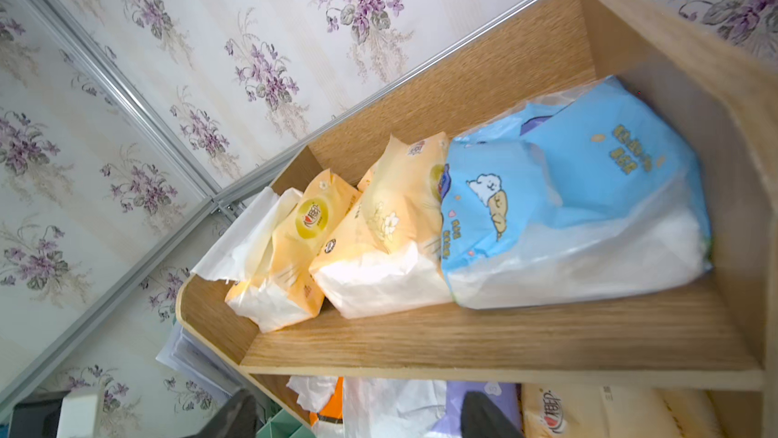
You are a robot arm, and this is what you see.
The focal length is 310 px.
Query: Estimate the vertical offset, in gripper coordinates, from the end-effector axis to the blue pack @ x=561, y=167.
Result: The TCP, moving up or down in the tool frame to center on the blue pack @ x=561, y=167, needs to go 0.047 metres up.
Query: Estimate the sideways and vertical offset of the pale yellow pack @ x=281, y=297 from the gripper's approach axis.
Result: The sideways and vertical offset from the gripper's axis to the pale yellow pack @ x=281, y=297 is 0.052 metres left and 0.052 metres down.
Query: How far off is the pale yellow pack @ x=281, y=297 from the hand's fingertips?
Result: The gap between the jaw tips and the pale yellow pack @ x=281, y=297 is about 0.139 metres.
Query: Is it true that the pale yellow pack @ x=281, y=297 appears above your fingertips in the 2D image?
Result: Yes.
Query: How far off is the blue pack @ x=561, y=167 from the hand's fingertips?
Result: The gap between the jaw tips and the blue pack @ x=561, y=167 is about 0.139 metres.
